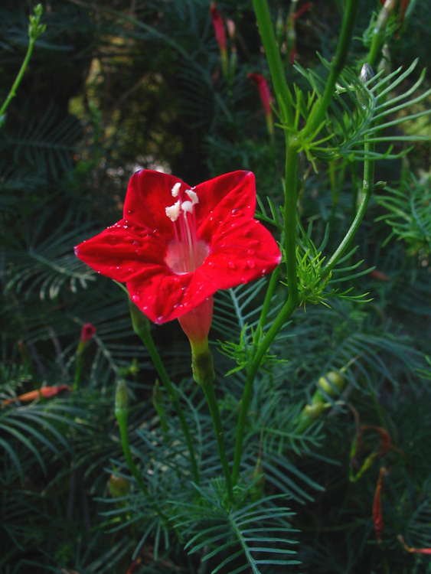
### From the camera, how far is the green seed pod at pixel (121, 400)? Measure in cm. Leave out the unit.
10.8

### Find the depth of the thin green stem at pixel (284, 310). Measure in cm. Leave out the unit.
8.5

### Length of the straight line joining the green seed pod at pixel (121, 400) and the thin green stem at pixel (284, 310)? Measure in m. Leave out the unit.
0.034

